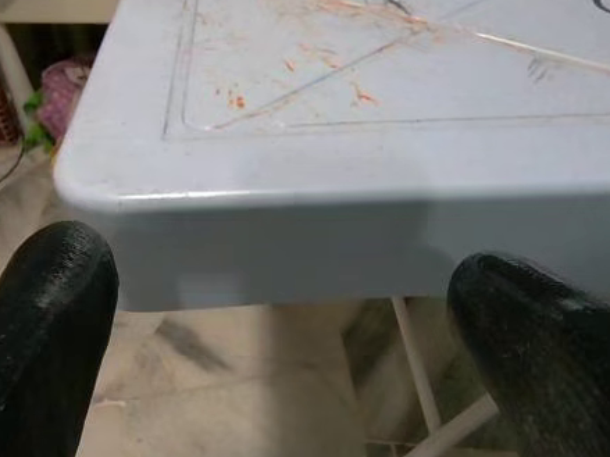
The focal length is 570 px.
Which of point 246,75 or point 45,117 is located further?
point 45,117

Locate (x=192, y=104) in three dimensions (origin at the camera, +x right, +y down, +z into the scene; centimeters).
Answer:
(-3.7, -4.0, 18.2)

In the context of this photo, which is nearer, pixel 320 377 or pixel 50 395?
pixel 50 395

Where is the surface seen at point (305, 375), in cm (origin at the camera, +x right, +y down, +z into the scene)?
(0.0, 25.4, 95.9)

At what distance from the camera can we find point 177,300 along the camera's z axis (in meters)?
0.17

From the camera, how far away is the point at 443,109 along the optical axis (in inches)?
7.22

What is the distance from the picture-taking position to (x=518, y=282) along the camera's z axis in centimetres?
8.9

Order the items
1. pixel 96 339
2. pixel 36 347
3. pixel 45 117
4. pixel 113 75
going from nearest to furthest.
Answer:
pixel 36 347 < pixel 96 339 < pixel 113 75 < pixel 45 117

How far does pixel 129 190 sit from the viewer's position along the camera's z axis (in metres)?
0.15

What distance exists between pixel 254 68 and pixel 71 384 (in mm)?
150

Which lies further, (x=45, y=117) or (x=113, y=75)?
(x=45, y=117)

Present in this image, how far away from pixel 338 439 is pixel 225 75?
790mm

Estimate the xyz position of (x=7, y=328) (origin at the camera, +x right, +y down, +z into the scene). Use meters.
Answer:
(-0.035, 0.012, 0.064)

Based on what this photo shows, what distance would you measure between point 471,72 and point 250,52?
79mm

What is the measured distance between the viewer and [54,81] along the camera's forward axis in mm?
1384

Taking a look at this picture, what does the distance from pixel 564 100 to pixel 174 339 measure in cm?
91.1

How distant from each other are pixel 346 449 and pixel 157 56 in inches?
31.07

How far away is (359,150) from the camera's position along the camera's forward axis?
0.543 ft

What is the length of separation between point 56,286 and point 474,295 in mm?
68

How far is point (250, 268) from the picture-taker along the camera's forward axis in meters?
0.16

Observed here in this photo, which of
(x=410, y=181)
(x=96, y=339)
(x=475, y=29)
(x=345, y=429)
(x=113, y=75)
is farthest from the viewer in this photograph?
(x=345, y=429)

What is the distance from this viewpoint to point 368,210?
0.509 ft

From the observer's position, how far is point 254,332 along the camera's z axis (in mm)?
1021
